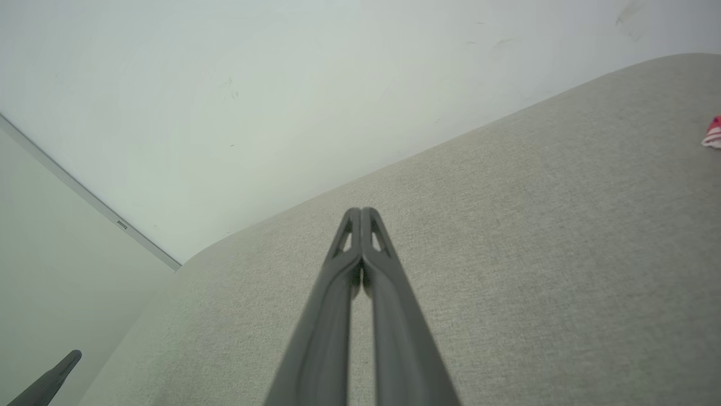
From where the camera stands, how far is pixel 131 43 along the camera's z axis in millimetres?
610

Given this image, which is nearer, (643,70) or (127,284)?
(643,70)

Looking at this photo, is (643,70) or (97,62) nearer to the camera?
(643,70)

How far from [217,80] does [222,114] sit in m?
0.079

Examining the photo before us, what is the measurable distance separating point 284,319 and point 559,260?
0.279 m

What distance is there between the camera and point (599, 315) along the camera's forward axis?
0.172 m

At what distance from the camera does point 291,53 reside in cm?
57.3

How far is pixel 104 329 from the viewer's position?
94.2cm

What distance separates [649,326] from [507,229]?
116 mm

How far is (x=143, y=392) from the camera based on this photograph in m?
0.351

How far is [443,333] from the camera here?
215 millimetres

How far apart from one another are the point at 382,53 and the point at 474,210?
404 millimetres

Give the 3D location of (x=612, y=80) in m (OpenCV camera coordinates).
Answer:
(0.348, -0.165, 0.360)

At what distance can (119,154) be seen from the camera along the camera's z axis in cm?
81.0

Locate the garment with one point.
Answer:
[713,134]

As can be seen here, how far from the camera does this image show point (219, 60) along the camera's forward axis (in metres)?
0.602

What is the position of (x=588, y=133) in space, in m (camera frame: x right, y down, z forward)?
(0.255, -0.075, 0.296)
